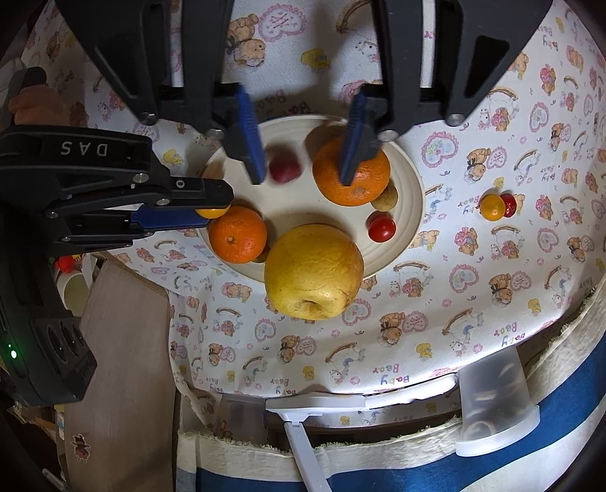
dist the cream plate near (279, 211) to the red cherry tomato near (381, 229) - 92mm
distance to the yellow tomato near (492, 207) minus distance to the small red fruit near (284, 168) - 31mm
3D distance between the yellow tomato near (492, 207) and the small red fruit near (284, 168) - 209mm
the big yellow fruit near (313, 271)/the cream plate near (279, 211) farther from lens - the cream plate
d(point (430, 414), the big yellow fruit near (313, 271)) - 289mm
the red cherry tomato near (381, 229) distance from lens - 201mm
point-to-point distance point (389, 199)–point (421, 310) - 134mm
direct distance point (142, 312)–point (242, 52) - 401mm
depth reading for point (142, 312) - 315mm
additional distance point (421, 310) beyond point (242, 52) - 114mm
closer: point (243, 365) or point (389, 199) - point (389, 199)
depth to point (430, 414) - 222mm
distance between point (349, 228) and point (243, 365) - 245mm
